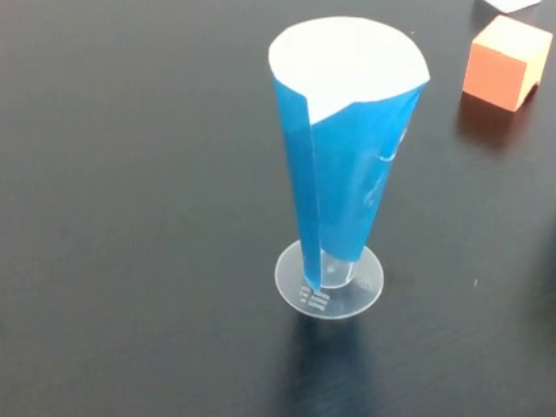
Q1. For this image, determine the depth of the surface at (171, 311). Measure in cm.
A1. 37.9 cm

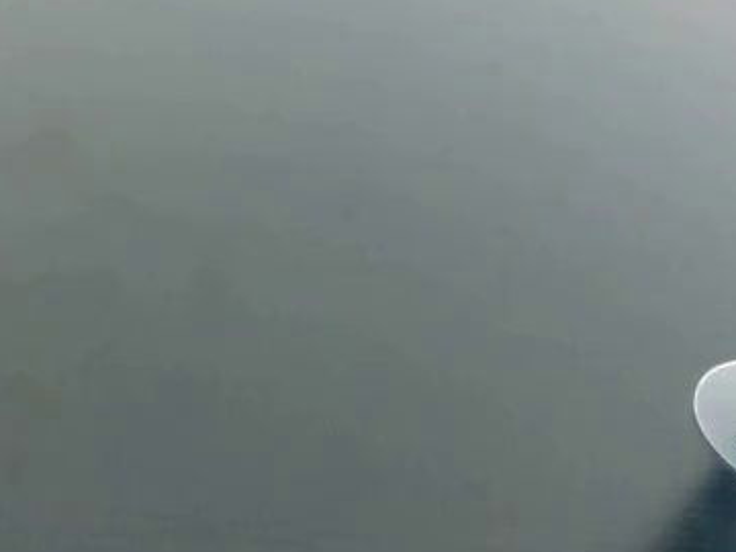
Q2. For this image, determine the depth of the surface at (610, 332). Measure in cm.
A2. 34.9 cm

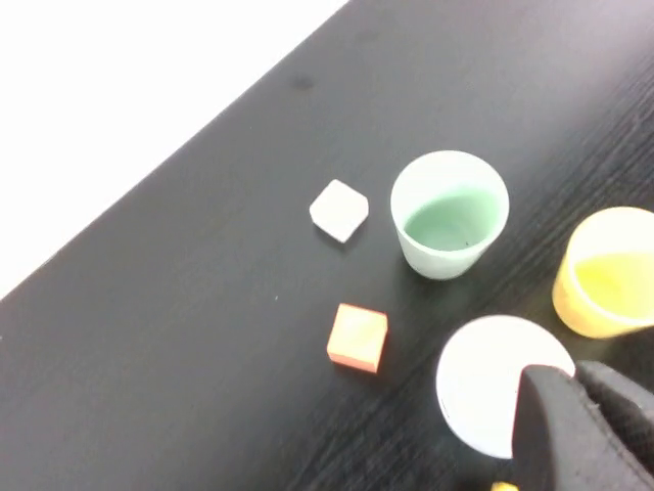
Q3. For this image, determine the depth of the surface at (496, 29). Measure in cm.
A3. 61.9 cm

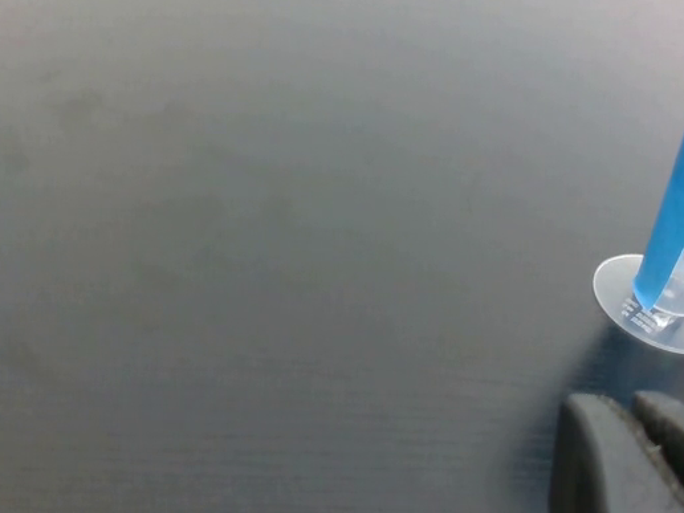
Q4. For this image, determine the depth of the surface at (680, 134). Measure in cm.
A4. 43.5 cm

